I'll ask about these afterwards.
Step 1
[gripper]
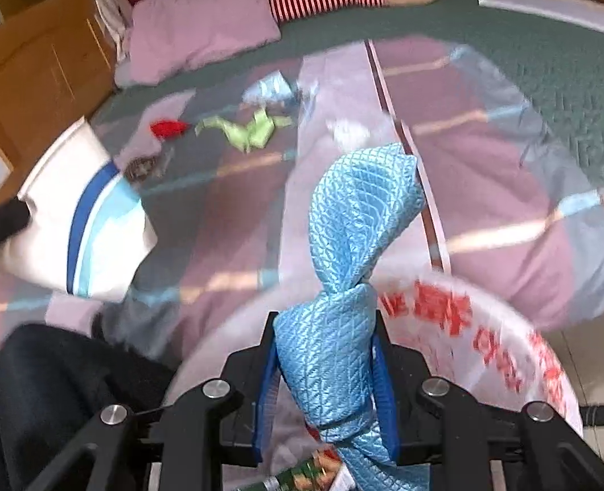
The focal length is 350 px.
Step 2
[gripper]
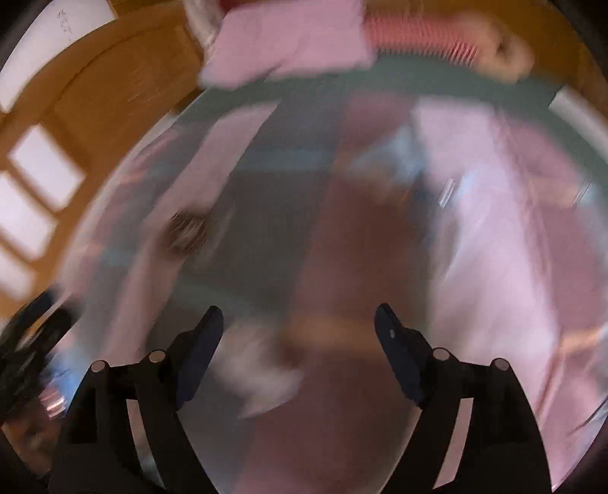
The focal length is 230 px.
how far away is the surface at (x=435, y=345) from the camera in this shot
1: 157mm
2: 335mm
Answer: 1
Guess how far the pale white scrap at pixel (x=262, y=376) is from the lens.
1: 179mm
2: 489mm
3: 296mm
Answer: 1
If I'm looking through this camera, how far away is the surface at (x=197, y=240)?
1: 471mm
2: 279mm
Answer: 2
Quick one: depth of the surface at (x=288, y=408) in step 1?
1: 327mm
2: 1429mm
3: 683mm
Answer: 1
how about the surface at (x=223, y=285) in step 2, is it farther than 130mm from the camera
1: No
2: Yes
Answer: 2
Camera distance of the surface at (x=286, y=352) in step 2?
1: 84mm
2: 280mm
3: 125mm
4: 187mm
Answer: 4
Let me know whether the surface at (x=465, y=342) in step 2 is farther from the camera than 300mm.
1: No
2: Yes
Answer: 1
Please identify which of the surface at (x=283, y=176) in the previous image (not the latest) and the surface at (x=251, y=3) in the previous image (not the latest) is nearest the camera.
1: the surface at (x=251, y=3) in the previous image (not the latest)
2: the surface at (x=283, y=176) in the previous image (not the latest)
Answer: 2
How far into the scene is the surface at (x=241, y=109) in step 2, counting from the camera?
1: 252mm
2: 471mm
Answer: 2
